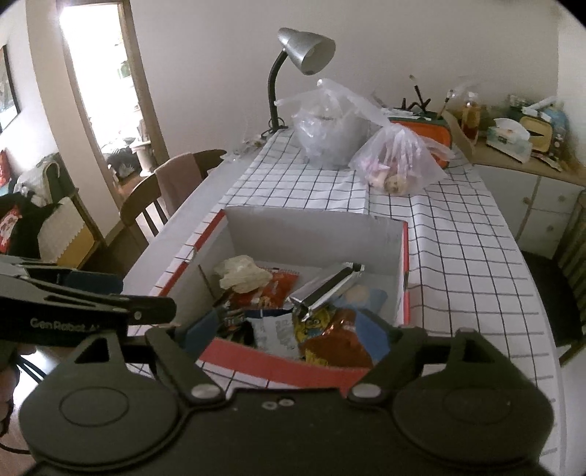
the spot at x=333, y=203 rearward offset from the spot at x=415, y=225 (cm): 9.1
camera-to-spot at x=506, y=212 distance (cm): 70.3
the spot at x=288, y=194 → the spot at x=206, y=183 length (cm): 26.6
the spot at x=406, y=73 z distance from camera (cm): 76.7
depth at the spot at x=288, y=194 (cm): 62.5
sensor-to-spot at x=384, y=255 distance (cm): 38.3
